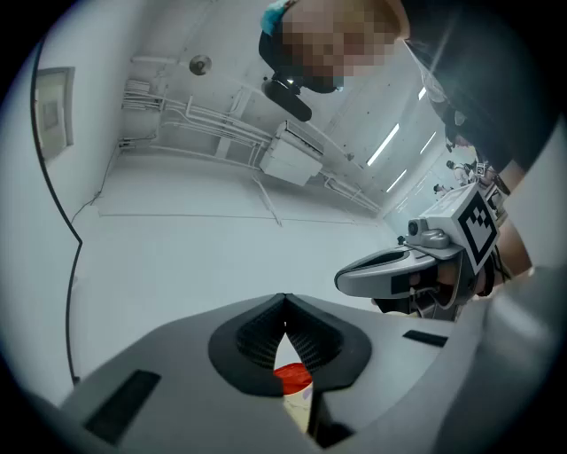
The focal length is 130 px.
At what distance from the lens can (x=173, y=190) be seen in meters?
1.003

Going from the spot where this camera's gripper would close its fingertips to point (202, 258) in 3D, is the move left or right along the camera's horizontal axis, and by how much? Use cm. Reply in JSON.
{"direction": "left", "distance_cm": 54.1}

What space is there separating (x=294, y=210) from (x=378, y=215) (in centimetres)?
534.9

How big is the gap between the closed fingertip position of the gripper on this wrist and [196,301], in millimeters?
774

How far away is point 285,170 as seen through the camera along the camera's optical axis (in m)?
1.896

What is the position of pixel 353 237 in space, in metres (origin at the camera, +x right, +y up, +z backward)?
(1.287, -0.182, -2.332)

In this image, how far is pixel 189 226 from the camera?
880mm

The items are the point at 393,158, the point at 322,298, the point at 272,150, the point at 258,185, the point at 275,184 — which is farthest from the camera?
the point at 393,158

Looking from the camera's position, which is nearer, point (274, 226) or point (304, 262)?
point (304, 262)

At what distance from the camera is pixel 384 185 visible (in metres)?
4.566

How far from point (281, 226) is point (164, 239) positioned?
3.500 feet

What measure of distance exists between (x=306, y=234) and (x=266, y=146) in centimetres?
133.7

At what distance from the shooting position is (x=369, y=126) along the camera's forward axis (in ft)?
7.470

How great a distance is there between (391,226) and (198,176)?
669.2cm

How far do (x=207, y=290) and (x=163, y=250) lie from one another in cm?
38.4

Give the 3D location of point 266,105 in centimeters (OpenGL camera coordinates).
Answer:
(-24.7, 171.9, -148.6)

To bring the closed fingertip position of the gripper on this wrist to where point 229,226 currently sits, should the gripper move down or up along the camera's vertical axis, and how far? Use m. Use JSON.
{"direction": "up", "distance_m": 0.061}

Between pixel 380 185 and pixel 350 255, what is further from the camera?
pixel 380 185

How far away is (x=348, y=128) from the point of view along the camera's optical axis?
2.172 m

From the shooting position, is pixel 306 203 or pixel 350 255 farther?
pixel 306 203

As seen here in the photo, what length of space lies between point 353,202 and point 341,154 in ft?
5.926

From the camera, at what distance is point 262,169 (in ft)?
6.006

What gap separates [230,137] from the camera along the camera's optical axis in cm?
143.5

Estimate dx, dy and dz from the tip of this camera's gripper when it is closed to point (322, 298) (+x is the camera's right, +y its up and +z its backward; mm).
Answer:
(320, -558, -943)

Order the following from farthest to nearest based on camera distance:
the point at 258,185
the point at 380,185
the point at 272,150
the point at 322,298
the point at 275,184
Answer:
the point at 380,185, the point at 275,184, the point at 258,185, the point at 272,150, the point at 322,298

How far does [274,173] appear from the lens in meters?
1.852

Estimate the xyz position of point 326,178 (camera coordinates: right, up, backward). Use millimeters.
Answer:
(834, 957, -2476)
